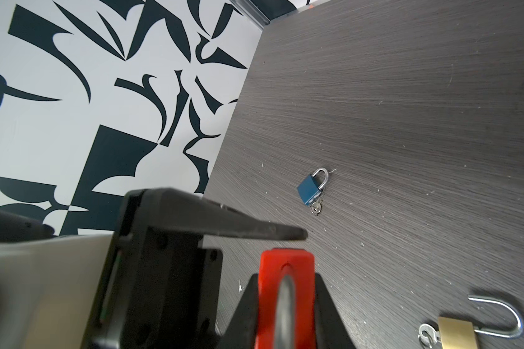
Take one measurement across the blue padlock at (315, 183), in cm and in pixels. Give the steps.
Physical size ~ 6.2 cm
Opposite edges: (301, 199), (327, 171)
Apparent size = sqrt((327 - 301)**2 + (199 - 171)**2) = 38 px
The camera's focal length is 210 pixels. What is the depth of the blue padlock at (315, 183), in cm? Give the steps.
Depth = focal length * physical size / apparent size = 210 * 6.2 / 38 = 34.3 cm
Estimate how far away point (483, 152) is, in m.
0.218
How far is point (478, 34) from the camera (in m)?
0.249
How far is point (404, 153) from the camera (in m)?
0.272
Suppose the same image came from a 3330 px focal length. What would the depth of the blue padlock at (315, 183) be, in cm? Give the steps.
Depth = focal length * physical size / apparent size = 3330 * 6.2 / 38 = 543.3 cm
